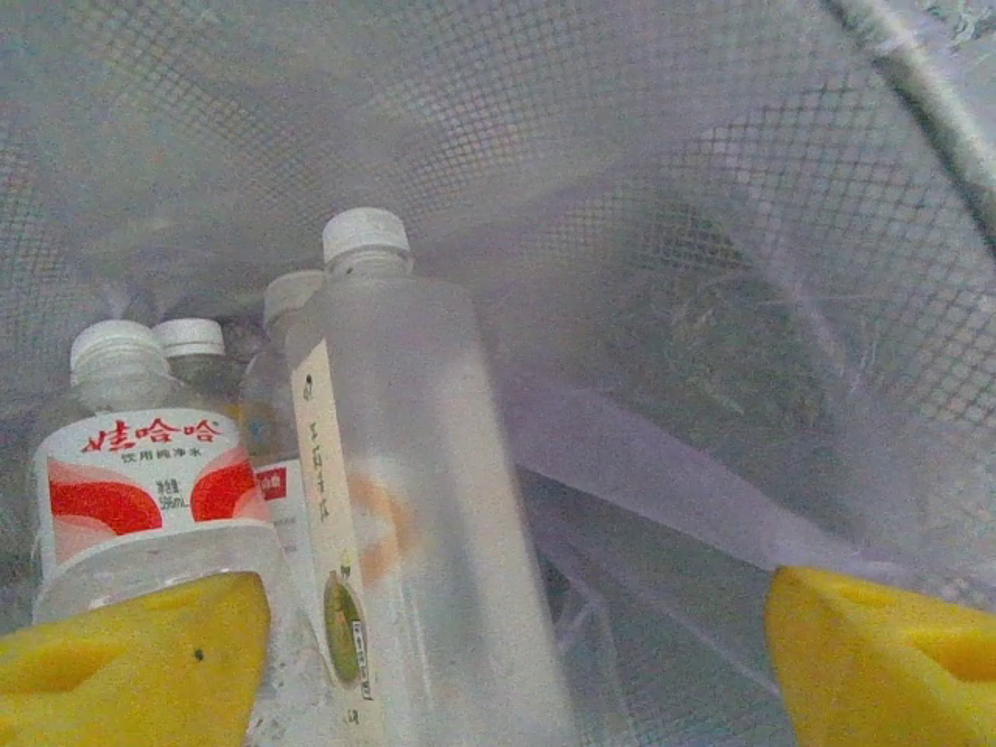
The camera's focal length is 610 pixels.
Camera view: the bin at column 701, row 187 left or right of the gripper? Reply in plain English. Looks like right.
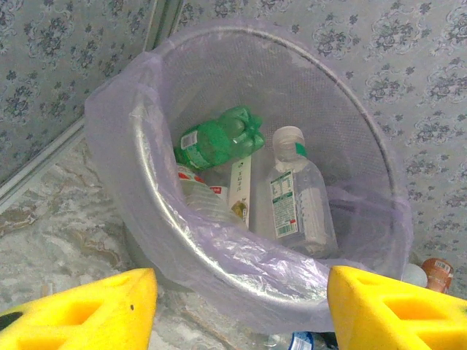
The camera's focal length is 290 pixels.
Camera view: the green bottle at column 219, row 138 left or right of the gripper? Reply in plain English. Looks like left.
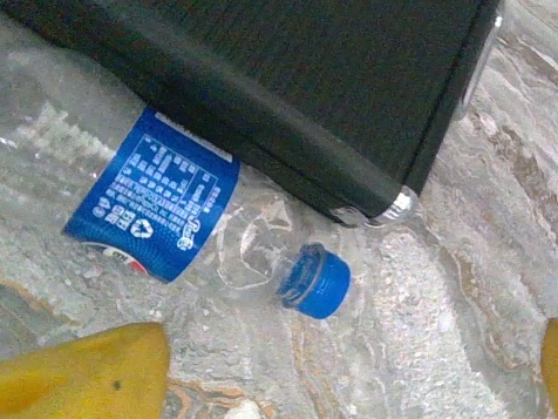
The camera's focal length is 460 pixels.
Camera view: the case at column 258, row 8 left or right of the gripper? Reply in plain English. Looks like left.
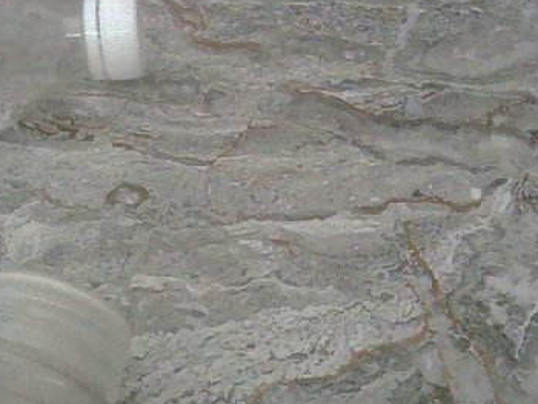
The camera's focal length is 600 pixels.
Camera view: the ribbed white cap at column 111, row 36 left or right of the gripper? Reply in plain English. Looks like left.
